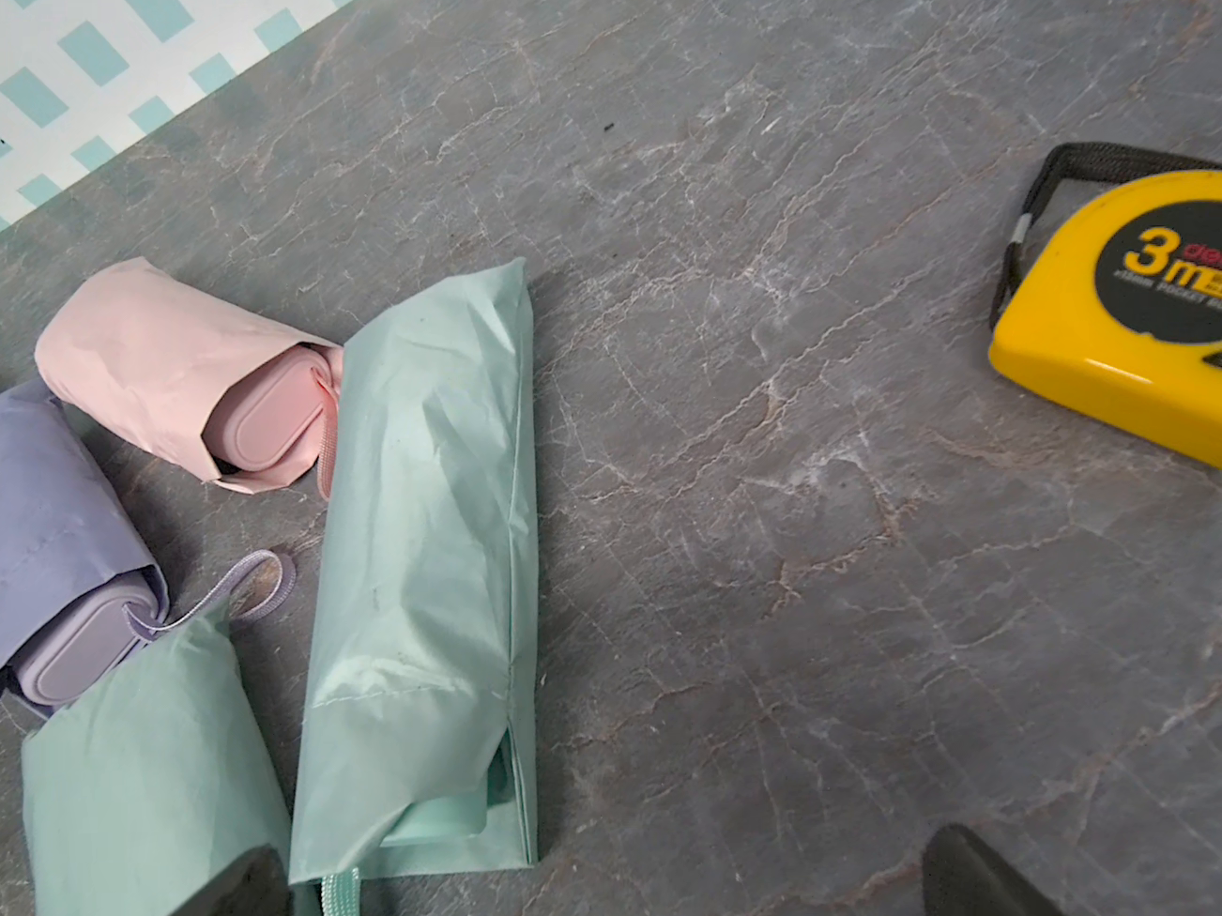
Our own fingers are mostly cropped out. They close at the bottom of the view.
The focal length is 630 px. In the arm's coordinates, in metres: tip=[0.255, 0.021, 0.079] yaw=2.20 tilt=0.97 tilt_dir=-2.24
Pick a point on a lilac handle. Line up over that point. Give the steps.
Lilac handle: at (82, 645)
Going straight down, the gripper lands at: (701, 887)
Error right in the image ~ -0.232 m
Error up in the image ~ 0.074 m
Image right, in the arm's axes = (cos(yaw), sin(yaw)) = (cos(2.20), sin(2.20)) = (-0.589, 0.808)
Image up, in the arm's axes = (-sin(yaw), cos(yaw)) = (-0.808, -0.589)
Move = error right * image right + error up * image up = -0.232 * (-0.589, 0.808) + 0.074 * (-0.808, -0.589) = (0.077, -0.231) m
Goal = tip + move = (0.255, 0.021) + (0.077, -0.231) = (0.332, -0.210) m
Distance to move = sqrt(0.077**2 + (-0.231)**2) = 0.243 m
Lined up already (within 0.02 m)? 0.243 >= 0.02, so no
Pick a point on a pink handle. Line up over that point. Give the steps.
Pink handle: at (272, 421)
Going straight down, the gripper lands at: (701, 887)
Error right in the image ~ -0.155 m
Error up in the image ~ 0.150 m
Image right, in the arm's axes = (cos(yaw), sin(yaw)) = (cos(2.20), sin(2.20)) = (-0.589, 0.808)
Image up, in the arm's axes = (-sin(yaw), cos(yaw)) = (-0.808, -0.589)
Move = error right * image right + error up * image up = -0.155 * (-0.589, 0.808) + 0.150 * (-0.808, -0.589) = (-0.030, -0.214) m
Goal = tip + move = (0.255, 0.021) + (-0.030, -0.214) = (0.225, -0.193) m
Distance to move = sqrt((-0.030)**2 + (-0.214)**2) = 0.216 m
Lined up already (within 0.02 m)? 0.216 >= 0.02, so no
